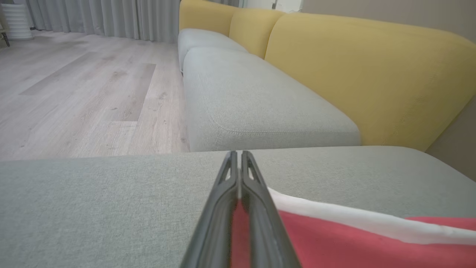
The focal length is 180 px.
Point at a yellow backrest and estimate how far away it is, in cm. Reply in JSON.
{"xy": [391, 71], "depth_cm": 58.1}
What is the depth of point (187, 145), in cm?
90.3
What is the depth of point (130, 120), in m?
1.00
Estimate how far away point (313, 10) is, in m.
1.36
